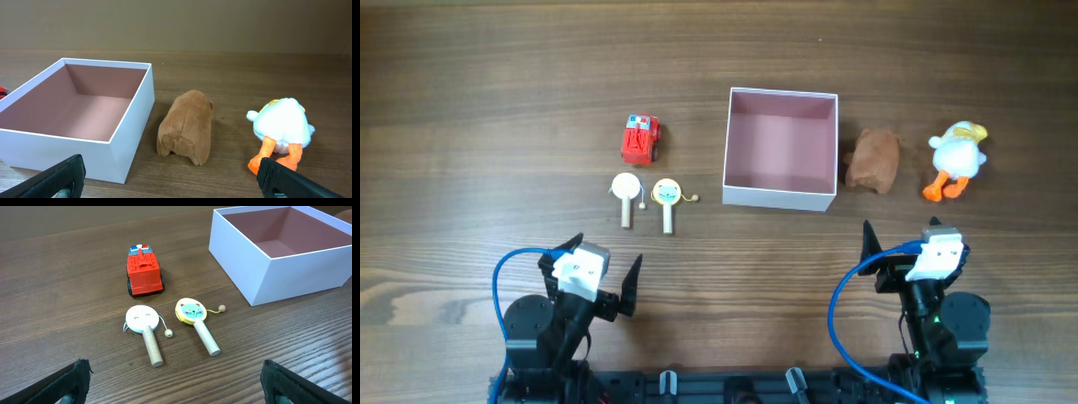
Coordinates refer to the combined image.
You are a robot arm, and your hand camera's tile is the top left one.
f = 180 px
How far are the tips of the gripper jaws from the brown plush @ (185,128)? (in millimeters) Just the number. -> 148
